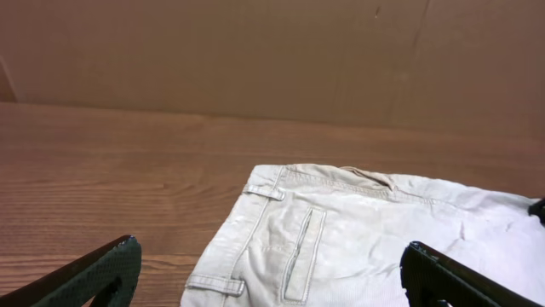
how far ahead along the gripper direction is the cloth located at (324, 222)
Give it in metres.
0.183m.
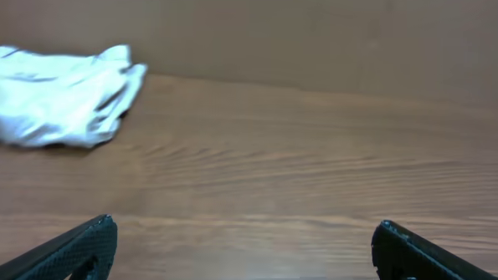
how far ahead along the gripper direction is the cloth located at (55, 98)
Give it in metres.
0.266m.
